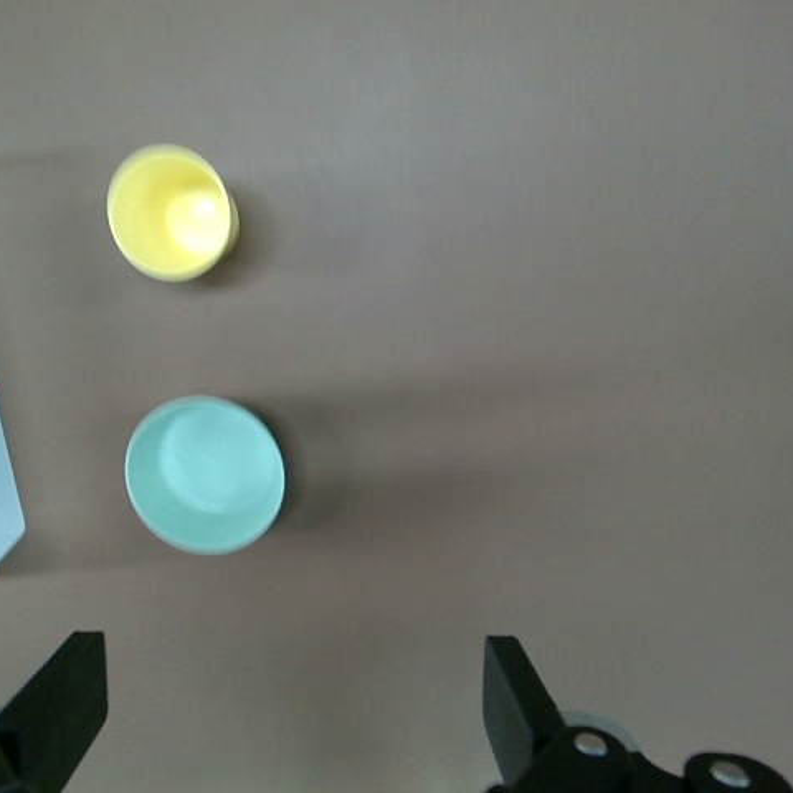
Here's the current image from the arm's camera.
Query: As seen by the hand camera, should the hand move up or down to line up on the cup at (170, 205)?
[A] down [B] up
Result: B
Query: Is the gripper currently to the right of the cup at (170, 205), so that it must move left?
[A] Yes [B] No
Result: A
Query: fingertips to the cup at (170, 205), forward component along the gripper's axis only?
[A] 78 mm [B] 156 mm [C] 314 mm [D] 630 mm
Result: C
